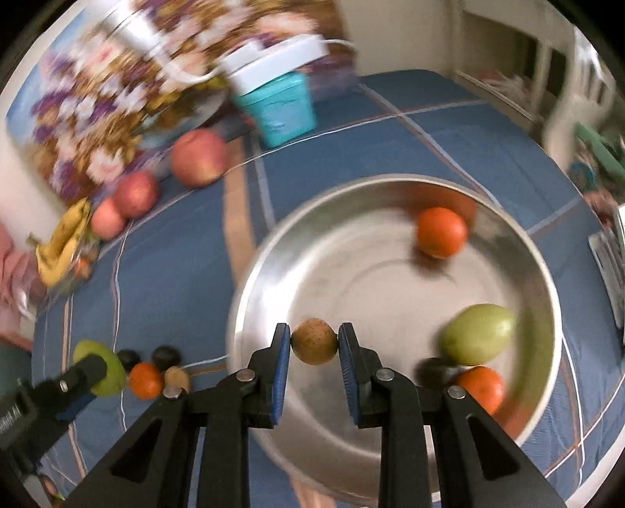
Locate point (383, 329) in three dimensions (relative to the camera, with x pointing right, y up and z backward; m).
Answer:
(0.050, -0.042, -0.156)

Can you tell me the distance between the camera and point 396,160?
0.215 meters

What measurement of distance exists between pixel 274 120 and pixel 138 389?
31.2 centimetres

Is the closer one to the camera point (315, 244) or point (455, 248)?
point (455, 248)

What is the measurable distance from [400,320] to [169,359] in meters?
0.189

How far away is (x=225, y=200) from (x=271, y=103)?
0.398ft

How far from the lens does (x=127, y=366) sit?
17.5 centimetres

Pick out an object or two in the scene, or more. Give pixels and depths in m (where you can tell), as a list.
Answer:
- small brown round fruit (315, 341): 0.113 m
- flower painting (97, 129)
- teal box (279, 107): 0.226 m
- steel bowl (250, 274): 0.163 m
- orange (441, 232): 0.141 m
- dark fruit (429, 369): 0.121 m

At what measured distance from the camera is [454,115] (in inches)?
9.24

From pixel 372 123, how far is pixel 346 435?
12.59 inches

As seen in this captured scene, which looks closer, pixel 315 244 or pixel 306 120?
pixel 315 244

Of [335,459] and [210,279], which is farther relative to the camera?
[210,279]

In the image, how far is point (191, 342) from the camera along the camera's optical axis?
0.185 metres

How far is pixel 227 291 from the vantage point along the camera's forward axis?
0.195 meters

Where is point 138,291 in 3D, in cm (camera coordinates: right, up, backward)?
(-20.3, -2.7, -22.8)

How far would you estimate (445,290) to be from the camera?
6.15 inches

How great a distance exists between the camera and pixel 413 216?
0.177 metres

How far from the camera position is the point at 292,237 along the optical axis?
175 mm
